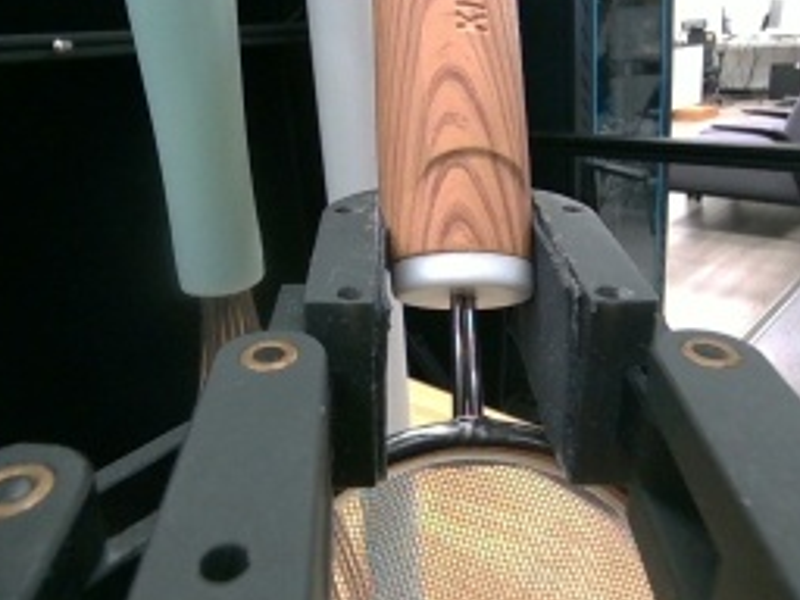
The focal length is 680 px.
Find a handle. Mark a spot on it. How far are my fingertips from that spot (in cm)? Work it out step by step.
Where the fingertips would meet: at (467, 270), depth ≈ 11.2 cm
Handle: at (454, 173), depth ≈ 9.7 cm
Ahead = object depth − fingertip depth = 9.7 − 11.2 = -1.5 cm
Right of the fingertips ≈ -0.3 cm
Down from the fingertips ≈ -1.5 cm
Distance = √(ahead² + right² + down²) = √((-1.5)² + (-0.3)² + (-1.5)²) = 2.1 cm
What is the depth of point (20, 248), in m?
1.077
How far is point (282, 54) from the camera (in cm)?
132.8
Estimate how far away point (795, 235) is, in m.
3.001
